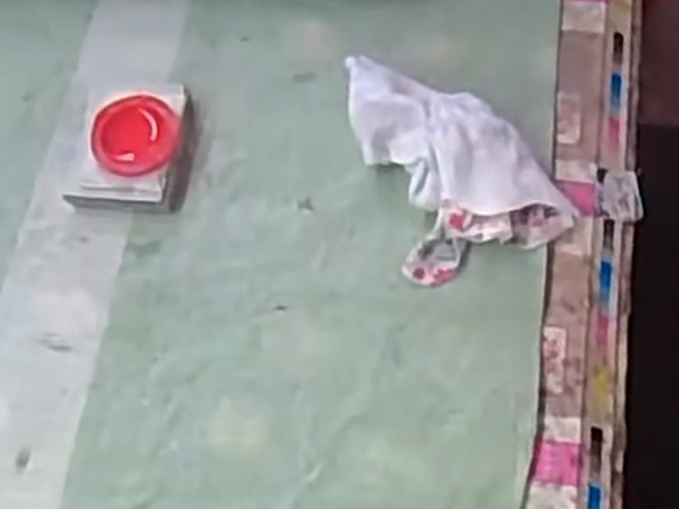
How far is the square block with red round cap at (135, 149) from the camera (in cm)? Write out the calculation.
Opposite edges: (77, 148), (188, 148)
True size ≈ 4.1 cm
Size in pixels = 188 - 77 = 111 px
Focal length ≈ 1040 px
Depth = focal length × true size / size in pixels = 1040 × 4.1 / 111 = 38.4 cm
